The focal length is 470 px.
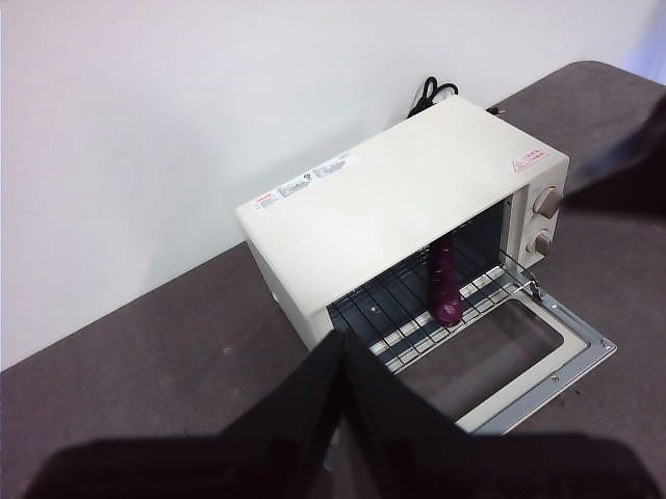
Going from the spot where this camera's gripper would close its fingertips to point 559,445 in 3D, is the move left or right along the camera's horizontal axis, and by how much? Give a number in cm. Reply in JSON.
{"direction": "right", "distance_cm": 2.4}

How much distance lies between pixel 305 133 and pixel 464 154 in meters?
0.315

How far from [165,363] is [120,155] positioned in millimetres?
313

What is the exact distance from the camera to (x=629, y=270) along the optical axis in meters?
0.670

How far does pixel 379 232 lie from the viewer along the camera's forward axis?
0.518m

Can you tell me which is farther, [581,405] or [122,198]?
[122,198]

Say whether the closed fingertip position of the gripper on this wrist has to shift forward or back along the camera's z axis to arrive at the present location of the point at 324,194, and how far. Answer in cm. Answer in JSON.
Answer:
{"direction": "forward", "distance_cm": 45.3}

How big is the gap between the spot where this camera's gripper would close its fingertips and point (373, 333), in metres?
0.512

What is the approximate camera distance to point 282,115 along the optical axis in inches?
29.80

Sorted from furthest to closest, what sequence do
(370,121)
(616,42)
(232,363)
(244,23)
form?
(616,42) > (370,121) > (232,363) > (244,23)

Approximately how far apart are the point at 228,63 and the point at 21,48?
0.801ft

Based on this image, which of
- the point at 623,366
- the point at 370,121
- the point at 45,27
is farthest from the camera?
the point at 370,121

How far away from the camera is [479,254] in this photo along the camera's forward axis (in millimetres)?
673

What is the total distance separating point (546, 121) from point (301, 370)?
0.962m

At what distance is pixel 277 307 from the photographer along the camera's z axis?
0.754m

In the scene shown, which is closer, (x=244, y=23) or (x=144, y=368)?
(x=244, y=23)

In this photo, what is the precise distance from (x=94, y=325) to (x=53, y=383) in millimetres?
107

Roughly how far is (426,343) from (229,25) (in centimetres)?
49.6

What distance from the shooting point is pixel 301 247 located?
0.525 meters

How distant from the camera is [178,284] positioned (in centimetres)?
83.1

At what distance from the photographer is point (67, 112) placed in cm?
59.7

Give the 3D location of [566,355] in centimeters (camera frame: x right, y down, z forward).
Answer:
(26.6, 12.4, 56.1)

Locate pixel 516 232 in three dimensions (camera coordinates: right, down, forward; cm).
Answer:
(22.5, -2.3, 60.6)

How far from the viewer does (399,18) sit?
0.760m

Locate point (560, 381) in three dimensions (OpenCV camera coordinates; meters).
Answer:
(0.248, 0.148, 0.537)

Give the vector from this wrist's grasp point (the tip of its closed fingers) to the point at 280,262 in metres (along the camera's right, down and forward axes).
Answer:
(-0.067, -0.016, 0.394)

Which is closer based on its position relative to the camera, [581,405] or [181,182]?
[581,405]
